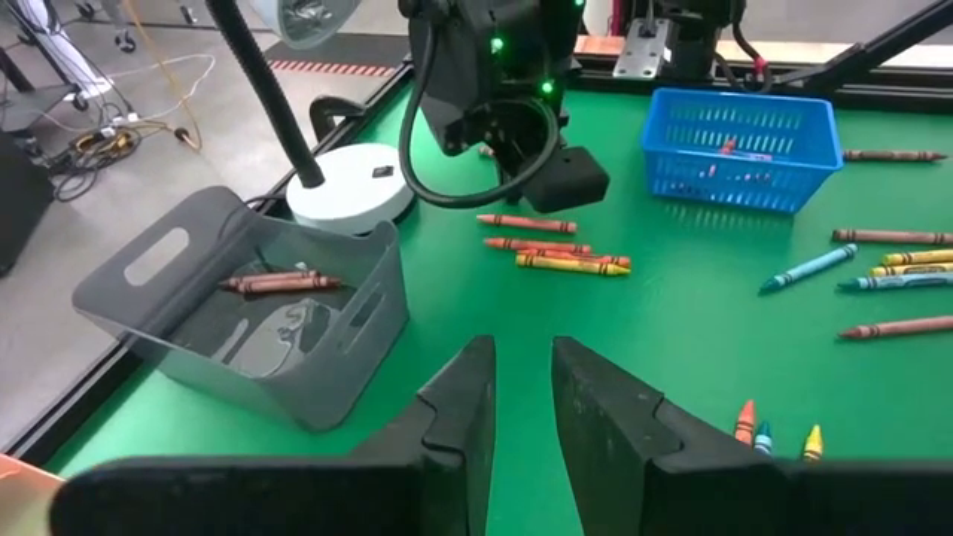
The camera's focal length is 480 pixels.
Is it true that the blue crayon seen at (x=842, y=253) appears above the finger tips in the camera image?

yes

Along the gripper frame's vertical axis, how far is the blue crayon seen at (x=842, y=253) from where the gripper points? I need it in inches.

down: 2 inches

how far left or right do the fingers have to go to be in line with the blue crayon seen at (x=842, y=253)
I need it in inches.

right: 11 inches

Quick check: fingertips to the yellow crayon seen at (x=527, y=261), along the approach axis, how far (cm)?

approximately 28 centimetres

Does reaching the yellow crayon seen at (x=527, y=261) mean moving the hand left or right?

right

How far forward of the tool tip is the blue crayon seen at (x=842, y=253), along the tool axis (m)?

approximately 0.26 metres

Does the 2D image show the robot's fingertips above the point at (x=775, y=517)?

yes

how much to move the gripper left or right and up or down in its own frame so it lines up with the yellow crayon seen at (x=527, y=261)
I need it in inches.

right: 1 inch, down: 3 inches

